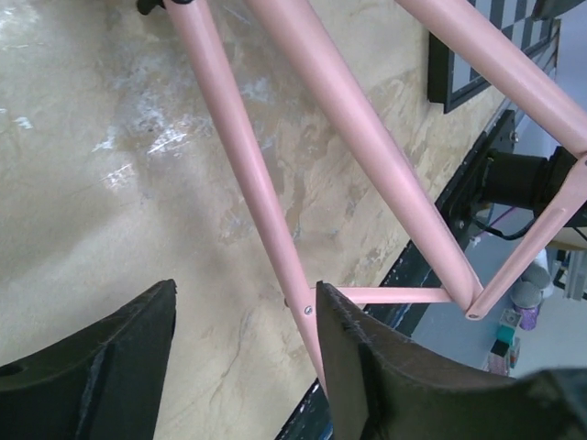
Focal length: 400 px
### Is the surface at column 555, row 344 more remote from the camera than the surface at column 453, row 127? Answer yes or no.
yes

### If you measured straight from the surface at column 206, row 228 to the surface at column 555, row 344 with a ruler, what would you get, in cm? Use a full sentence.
The distance from the surface at column 206, row 228 to the surface at column 555, row 344 is 286.3 cm.

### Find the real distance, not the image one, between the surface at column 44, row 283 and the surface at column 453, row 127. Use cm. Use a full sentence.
The direct distance between the surface at column 44, row 283 and the surface at column 453, row 127 works out to 40.9 cm.

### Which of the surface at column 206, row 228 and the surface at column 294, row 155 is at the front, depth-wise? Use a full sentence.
Out of the surface at column 206, row 228 and the surface at column 294, row 155, closest to the camera is the surface at column 206, row 228.

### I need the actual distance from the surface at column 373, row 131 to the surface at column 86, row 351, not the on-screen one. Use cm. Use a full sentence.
A string stretched from the surface at column 373, row 131 to the surface at column 86, row 351 would measure 14.0 cm.

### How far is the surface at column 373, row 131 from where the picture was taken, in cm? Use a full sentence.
The surface at column 373, row 131 lies at roughly 17.5 cm from the camera.

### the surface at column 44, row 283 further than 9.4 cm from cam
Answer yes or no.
yes

